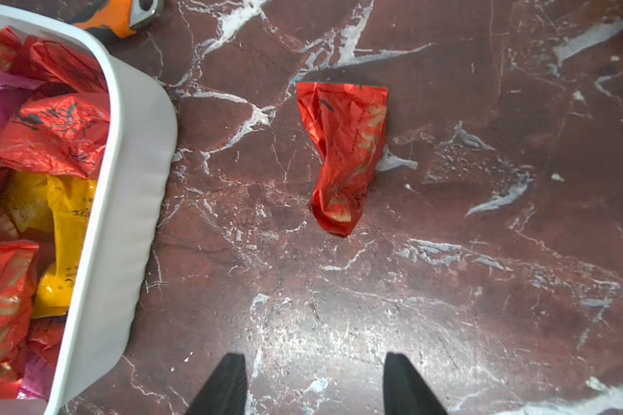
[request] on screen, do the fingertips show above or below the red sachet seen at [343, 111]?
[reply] Below
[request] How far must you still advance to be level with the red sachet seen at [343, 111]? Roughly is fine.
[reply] 5 in
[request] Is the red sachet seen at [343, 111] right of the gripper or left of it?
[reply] Right
